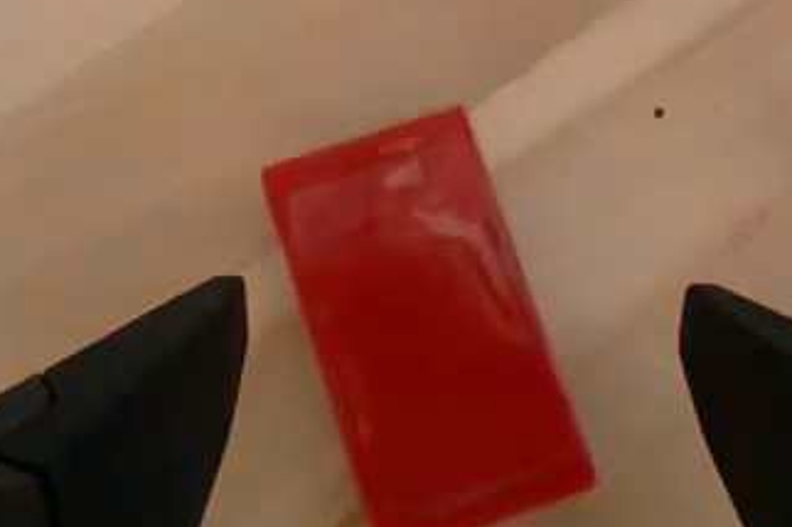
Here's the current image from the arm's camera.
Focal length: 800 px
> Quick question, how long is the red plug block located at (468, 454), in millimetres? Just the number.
60
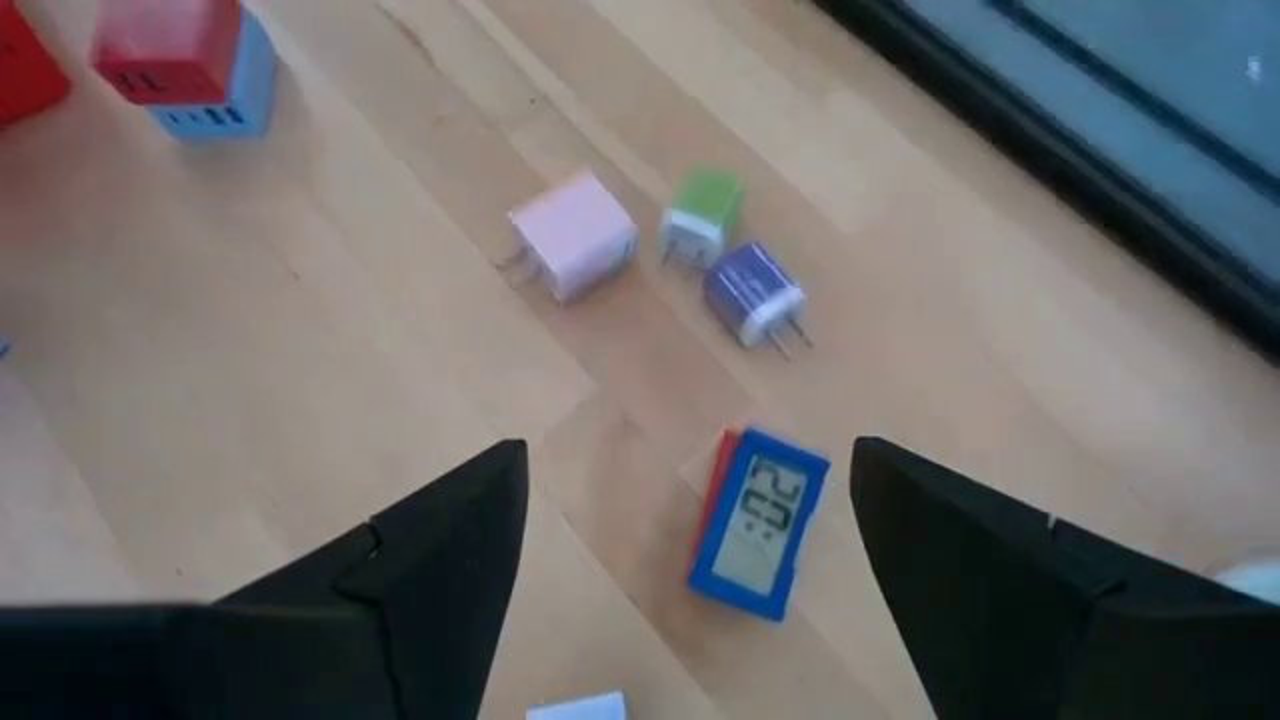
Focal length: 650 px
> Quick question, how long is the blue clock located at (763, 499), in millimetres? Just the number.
63
